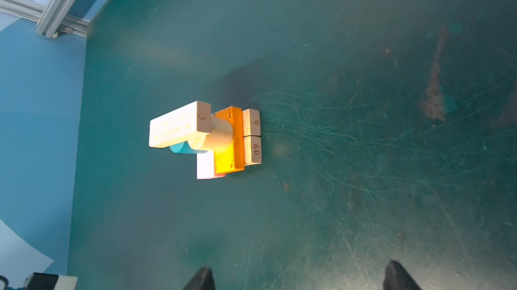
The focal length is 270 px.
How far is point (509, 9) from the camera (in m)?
0.155
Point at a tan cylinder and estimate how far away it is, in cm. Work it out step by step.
Location: (218, 141)
Endpoints: (201, 150), (229, 122)
Apparent size = sqrt((229 - 201)^2 + (150 - 122)^2) = 40 px
Physical size ≈ 3.4 cm
Distance from the camera = focal length * physical size / apparent size = 270 * 3.4 / 40 = 22.9 cm
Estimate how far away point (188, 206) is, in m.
0.334
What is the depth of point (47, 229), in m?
0.611
